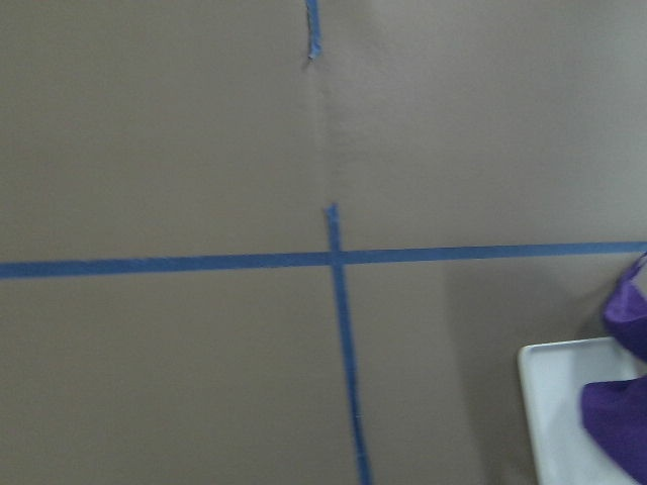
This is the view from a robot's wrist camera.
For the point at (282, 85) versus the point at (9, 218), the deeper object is the point at (282, 85).
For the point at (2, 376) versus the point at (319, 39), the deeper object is the point at (319, 39).
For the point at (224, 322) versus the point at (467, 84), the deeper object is the point at (467, 84).
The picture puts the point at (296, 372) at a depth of 32 centimetres.
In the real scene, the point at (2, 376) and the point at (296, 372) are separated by 18 centimetres, point to point.
